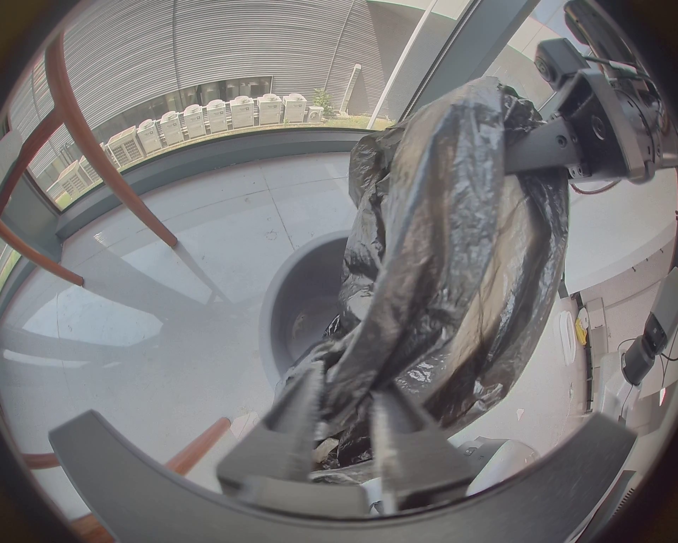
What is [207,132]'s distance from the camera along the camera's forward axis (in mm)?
404

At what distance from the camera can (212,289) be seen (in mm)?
354

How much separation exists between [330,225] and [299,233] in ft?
0.30

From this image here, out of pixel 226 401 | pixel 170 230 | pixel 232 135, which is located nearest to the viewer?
pixel 226 401

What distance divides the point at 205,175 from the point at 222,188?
0.09m

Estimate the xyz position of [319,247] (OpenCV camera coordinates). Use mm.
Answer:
(-20, -26, 196)

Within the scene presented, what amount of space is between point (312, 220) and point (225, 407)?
48.8cm

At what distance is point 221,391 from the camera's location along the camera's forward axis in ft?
0.95

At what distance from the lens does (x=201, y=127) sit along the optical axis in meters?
0.38

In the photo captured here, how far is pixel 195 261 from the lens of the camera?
1.183 feet

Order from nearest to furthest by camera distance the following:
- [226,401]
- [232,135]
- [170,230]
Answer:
1. [226,401]
2. [170,230]
3. [232,135]

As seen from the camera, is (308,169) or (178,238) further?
(308,169)

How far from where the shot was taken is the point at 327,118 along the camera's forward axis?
565 mm

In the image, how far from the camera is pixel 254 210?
1.477 feet

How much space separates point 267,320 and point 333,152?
27.26 inches

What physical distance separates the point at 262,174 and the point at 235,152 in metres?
0.11

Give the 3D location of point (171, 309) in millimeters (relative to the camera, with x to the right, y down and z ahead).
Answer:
(-364, 81, 310)

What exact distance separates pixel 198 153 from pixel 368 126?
665 mm

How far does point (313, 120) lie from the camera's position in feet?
1.79

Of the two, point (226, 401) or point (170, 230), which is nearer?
point (226, 401)

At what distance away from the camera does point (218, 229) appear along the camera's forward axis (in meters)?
0.40

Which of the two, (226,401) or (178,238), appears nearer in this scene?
(226,401)

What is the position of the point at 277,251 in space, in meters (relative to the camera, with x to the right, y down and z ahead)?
(-0.147, -0.048, 0.430)
